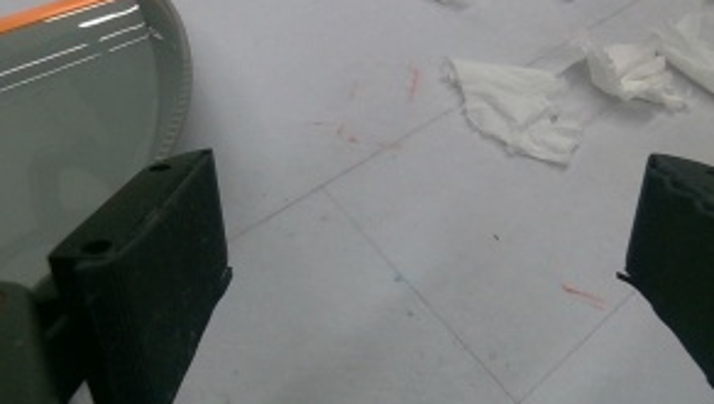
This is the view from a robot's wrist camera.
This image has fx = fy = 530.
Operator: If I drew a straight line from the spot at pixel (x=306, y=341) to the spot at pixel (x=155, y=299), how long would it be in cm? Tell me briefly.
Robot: Just about 8.0 cm.
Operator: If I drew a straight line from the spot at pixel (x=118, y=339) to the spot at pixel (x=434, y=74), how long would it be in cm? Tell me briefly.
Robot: Just about 17.2 cm.
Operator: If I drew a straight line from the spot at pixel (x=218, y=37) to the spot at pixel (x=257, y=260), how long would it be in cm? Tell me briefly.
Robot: Just about 10.7 cm.
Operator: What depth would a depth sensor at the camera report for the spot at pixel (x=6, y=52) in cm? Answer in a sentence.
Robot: The spot at pixel (x=6, y=52) sits about 21.3 cm away.
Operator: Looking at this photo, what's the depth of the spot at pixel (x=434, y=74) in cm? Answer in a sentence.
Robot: It's roughly 21.6 cm from the lens.
